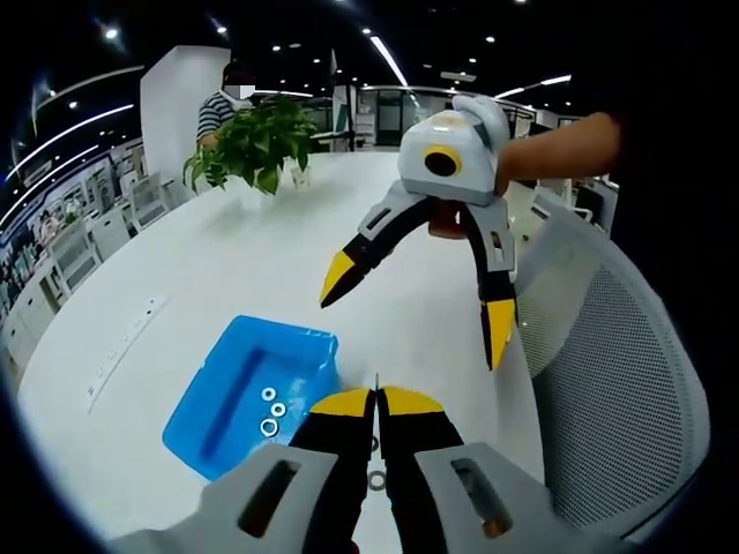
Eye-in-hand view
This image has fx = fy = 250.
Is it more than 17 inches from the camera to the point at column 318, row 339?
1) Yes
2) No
2) No
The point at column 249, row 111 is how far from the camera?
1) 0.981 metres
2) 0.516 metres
2) 0.516 metres
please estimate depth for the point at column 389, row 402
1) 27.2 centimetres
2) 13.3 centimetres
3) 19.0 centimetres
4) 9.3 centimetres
4) 9.3 centimetres
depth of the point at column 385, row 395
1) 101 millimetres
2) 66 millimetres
1) 101 millimetres
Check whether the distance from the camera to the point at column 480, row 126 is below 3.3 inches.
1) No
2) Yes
1) No
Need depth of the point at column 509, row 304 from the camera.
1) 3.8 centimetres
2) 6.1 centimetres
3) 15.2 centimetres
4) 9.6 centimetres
3) 15.2 centimetres
